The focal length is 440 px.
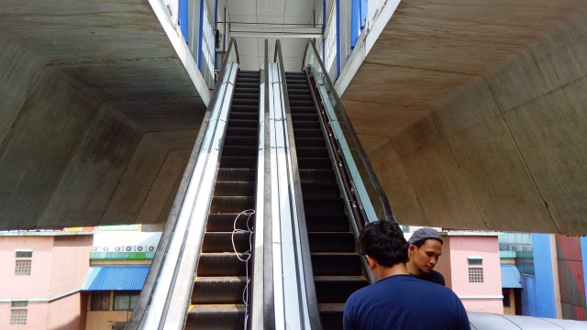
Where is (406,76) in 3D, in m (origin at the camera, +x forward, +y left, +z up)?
(5.78, -1.49, 1.16)

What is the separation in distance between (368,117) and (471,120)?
7.80 ft

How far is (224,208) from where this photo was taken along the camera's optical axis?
4793 millimetres

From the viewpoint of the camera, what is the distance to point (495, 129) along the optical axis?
5.48 metres

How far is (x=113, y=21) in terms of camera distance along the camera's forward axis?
4285mm

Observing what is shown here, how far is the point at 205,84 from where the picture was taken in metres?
7.96

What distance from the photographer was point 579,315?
1678cm

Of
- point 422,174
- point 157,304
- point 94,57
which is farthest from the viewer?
point 422,174

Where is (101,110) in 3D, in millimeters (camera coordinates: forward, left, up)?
(6848, 2988, 849)

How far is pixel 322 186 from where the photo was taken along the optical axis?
17.3 ft

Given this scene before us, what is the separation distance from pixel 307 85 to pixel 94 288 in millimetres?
17136

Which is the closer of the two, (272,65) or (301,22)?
(272,65)

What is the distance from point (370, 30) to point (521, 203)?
2.90m

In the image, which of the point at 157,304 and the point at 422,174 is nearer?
the point at 157,304

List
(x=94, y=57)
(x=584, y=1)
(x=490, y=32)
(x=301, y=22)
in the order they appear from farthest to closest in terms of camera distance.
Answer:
(x=301, y=22)
(x=94, y=57)
(x=490, y=32)
(x=584, y=1)

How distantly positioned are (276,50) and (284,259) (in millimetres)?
7665

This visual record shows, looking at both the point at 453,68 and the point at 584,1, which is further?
the point at 453,68

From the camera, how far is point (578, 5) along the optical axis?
3.62m

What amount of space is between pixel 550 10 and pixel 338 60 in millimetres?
5736

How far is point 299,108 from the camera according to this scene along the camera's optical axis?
7.69 m

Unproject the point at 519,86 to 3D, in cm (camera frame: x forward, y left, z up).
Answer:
(475, -244, 85)

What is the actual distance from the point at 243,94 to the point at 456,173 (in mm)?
4046

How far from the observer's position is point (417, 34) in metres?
4.54
